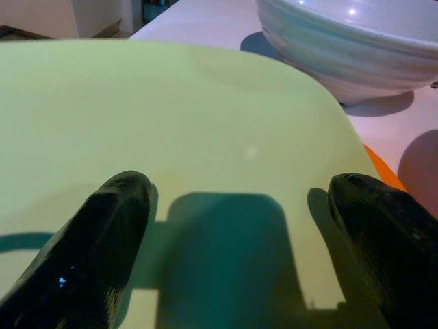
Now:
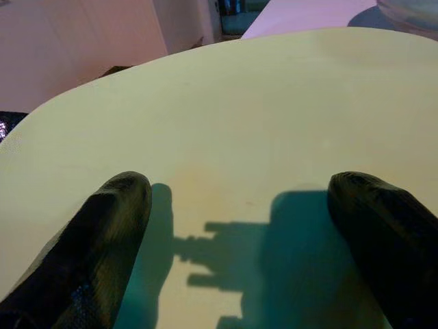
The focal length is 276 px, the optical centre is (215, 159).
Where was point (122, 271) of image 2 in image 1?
on the gripper
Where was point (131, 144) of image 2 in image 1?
out of view
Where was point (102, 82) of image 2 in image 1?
out of view
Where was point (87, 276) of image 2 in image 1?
on the gripper
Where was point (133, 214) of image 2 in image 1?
on the gripper
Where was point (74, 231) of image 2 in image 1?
on the gripper
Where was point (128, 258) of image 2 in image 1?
on the gripper
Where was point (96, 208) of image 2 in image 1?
on the gripper
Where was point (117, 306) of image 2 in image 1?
on the gripper
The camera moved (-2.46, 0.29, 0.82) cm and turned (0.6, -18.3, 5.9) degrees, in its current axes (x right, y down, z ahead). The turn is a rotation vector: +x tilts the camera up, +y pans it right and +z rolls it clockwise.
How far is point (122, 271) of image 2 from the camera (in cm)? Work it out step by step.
In image 1: it moves with the camera, so can't triangulate
Estimated depth ≈ 7.5 cm
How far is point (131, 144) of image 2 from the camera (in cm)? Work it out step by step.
In image 1: out of view, so can't triangulate
Estimated depth ≈ 13.6 cm
